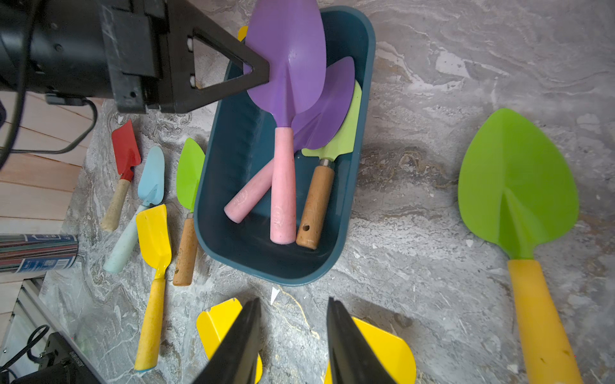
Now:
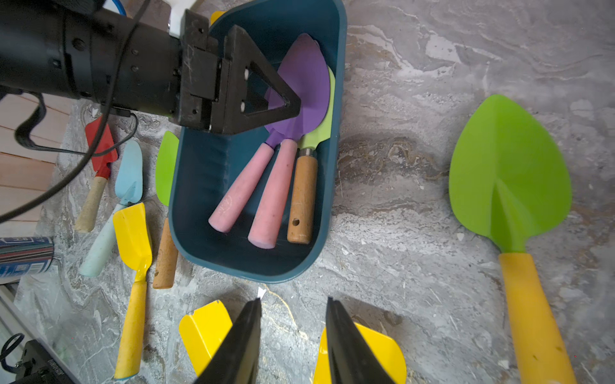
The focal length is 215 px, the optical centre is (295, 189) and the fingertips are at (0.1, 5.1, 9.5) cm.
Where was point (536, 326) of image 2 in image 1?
[543, 330]
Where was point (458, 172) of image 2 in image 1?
[466, 181]
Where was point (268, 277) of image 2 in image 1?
[284, 280]
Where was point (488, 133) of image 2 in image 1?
[497, 144]
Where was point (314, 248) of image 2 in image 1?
[332, 255]
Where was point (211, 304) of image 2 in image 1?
[227, 302]
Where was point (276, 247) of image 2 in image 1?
[290, 248]
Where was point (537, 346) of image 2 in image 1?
[545, 349]
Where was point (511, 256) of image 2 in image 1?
[520, 263]
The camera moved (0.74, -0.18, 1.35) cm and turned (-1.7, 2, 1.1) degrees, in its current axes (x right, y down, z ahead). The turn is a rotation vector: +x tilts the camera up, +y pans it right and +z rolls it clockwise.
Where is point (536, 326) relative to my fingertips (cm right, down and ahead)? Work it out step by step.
Same point in image 1: (543, 330)
Lens distortion: small
Corrected for the turn = (543, 330) rotated by (1.7, -2, -1.1) degrees = (524, 312)
Disparity in y = 312 − 326 = -14 px
Pixels from centre = 312 − 189 = 123 px
Depth = (focal length × move down − pixels from centre × move ahead) ÷ disparity = (215 × (-0.18) − 123 × 1.35) ÷ (-14) = (-38.7 − 166.05) ÷ (-14) = -204.75 ÷ (-14) = 14.6 cm
Right of the camera ≈ 16.4 cm
Down from the camera ≈ 8.7 cm
Offset = (right, down, depth) − fingertips = (16.4, 8.7, 14.6) − (0.1, 5.1, 9.5) = (16.3, 3.6, 5.1) cm
Between the fingers? no
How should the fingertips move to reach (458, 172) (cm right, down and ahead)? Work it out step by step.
Same point in image 1: (466, 181)
Lens distortion: small
Corrected for the turn = (466, 181) rotated by (1.7, -2, -1.1) degrees = (454, 172)
Disparity in x = 454 − 458 = -4 px, too small to triangulate
Depth ≈ 17.8 cm
Right of the camera ≈ 13.6 cm
Down from the camera ≈ -1.3 cm
Offset = (right, down, depth) − fingertips = (13.6, -1.3, 17.8) − (0.1, 5.1, 9.5) = (13.5, -6.4, 8.3) cm
Between the fingers? no
